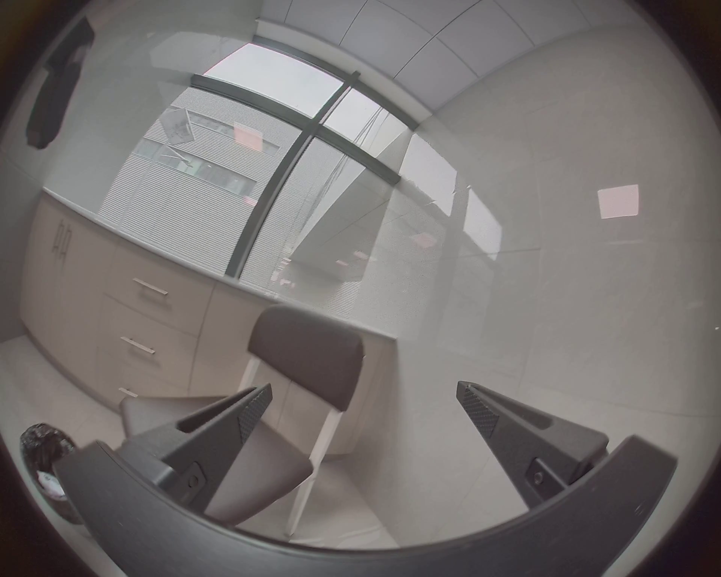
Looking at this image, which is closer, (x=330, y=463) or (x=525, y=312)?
(x=525, y=312)

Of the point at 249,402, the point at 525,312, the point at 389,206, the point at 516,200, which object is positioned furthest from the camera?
the point at 389,206

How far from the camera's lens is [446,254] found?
2.697 ft

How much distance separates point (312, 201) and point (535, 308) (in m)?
1.283

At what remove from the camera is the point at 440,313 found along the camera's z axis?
746 millimetres

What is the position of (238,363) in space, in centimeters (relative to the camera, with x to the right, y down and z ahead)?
(-45.3, 27.6, 61.8)

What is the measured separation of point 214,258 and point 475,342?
50.97 inches

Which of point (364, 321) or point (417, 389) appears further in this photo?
point (364, 321)

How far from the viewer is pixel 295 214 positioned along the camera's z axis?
3.786 feet

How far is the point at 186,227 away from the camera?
2.725ft

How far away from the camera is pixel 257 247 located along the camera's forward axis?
3.468 ft

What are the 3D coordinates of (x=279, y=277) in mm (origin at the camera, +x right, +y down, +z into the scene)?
(-497, -69, 1131)

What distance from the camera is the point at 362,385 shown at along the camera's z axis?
2.802 ft

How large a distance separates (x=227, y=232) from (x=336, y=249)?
69.4 cm

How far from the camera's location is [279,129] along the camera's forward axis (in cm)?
101.4

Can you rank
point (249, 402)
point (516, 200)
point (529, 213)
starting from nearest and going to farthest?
1. point (249, 402)
2. point (529, 213)
3. point (516, 200)

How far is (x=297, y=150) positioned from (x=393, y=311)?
1184mm

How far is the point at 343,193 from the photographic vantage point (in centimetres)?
131.3

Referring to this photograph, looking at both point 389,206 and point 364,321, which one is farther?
point 389,206

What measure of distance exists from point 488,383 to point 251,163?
61.50 inches

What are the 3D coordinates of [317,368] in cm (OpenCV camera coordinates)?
(-10.7, 19.7, 45.6)

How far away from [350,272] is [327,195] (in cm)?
55.6

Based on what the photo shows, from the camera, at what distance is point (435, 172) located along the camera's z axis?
3.598ft
